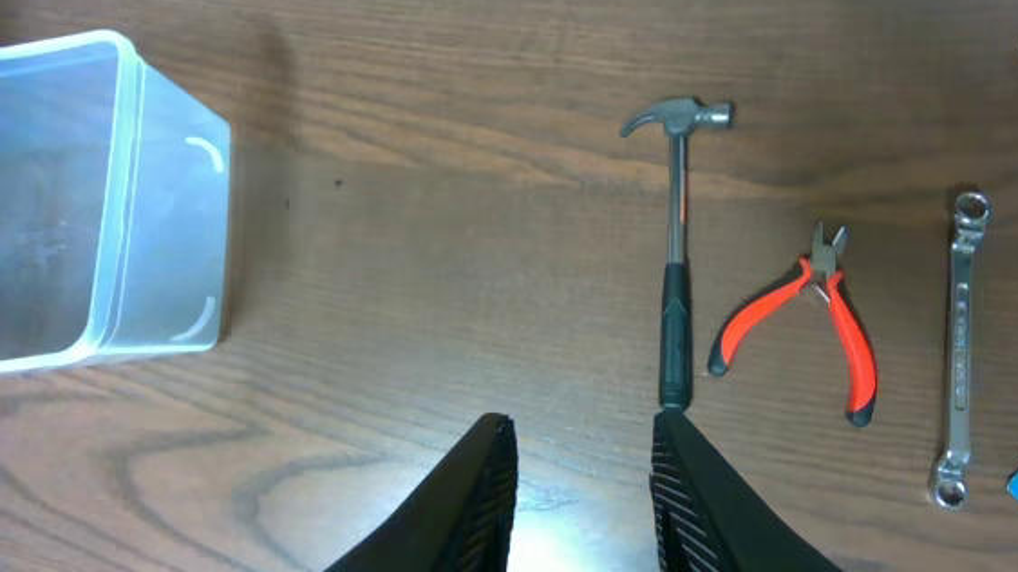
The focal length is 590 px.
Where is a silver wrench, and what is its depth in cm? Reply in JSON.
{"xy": [946, 487], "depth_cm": 29.5}
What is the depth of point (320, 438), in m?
0.352
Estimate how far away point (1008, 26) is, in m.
0.349
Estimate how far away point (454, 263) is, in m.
0.367
